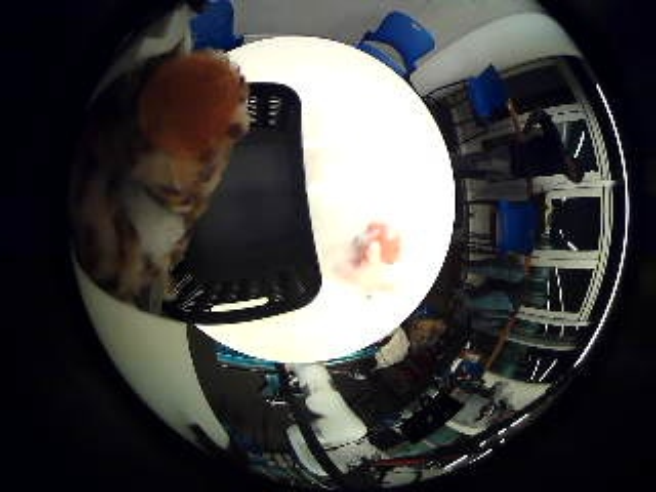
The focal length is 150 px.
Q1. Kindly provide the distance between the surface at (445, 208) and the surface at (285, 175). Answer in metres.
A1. That's roughly 0.604 m.

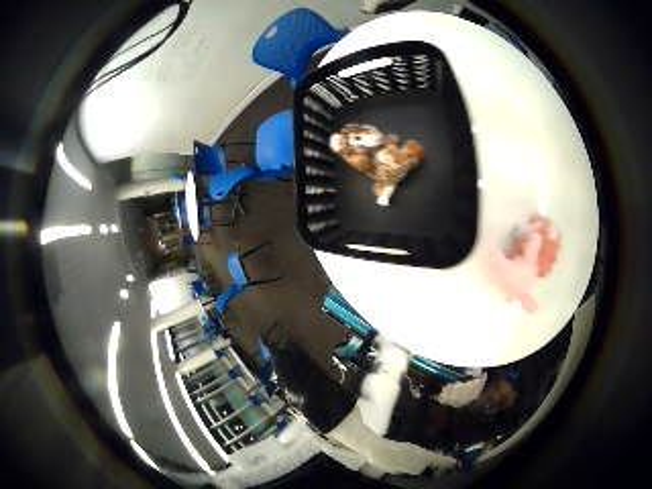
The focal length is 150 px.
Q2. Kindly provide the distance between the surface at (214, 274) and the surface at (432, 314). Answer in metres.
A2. That's roughly 5.400 m.

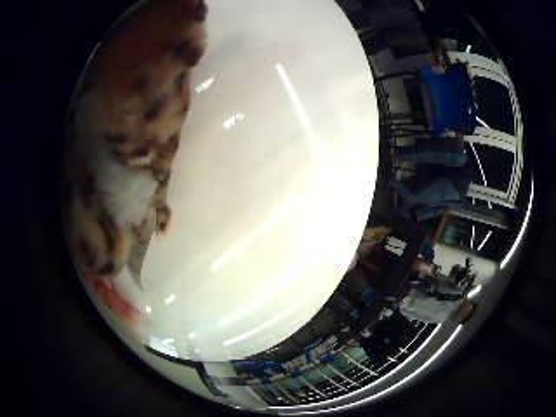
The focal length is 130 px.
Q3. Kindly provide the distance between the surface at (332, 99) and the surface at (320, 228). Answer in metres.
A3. That's roughly 0.120 m.

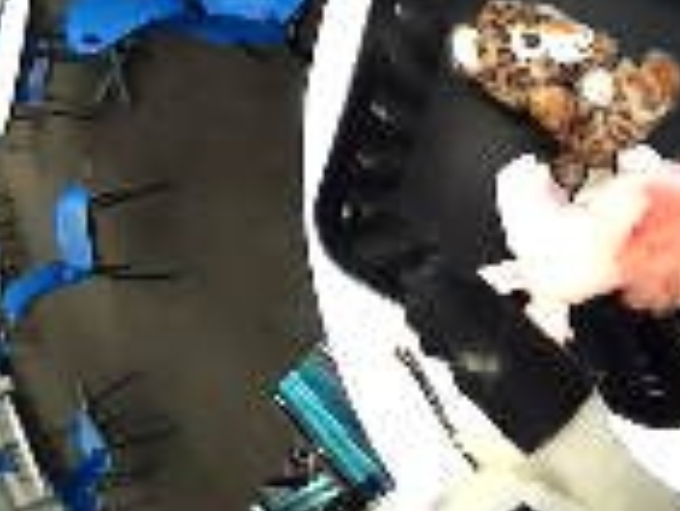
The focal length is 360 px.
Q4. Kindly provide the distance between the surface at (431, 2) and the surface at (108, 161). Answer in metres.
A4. That's roughly 2.581 m.

